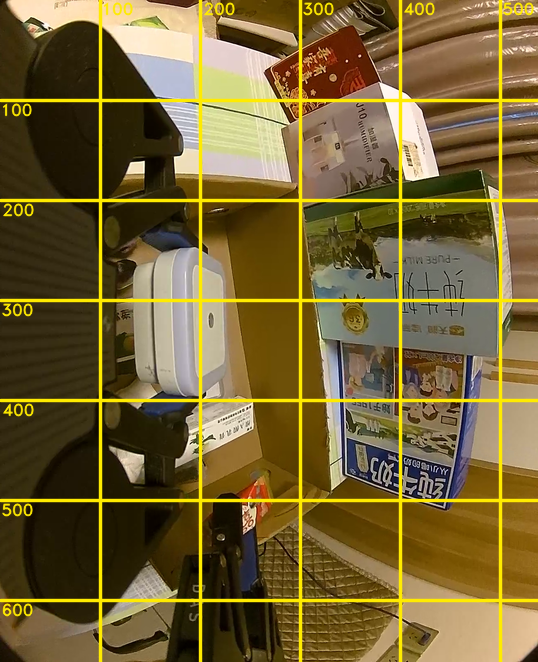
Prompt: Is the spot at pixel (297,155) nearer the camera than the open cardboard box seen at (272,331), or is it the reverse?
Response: The open cardboard box seen at (272,331)

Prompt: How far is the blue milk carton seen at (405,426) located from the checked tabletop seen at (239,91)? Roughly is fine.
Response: 548 mm

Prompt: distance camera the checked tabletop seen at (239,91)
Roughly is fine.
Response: 346 mm

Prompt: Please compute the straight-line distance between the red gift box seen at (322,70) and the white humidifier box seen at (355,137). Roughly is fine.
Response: 125 mm

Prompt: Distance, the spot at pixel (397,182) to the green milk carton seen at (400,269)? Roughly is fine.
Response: 101 mm

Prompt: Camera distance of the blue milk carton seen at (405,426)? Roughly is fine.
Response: 419 mm

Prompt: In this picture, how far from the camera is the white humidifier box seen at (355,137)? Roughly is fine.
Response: 317 mm

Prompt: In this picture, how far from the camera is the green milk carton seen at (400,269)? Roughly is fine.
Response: 335 mm

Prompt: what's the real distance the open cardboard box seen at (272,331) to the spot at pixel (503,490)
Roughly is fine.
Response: 507 mm

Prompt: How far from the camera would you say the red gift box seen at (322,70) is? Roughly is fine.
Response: 314 mm

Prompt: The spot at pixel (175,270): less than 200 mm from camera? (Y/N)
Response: Y

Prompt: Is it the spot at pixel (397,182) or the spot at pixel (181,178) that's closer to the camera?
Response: The spot at pixel (181,178)

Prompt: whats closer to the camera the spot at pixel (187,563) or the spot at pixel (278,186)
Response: The spot at pixel (187,563)

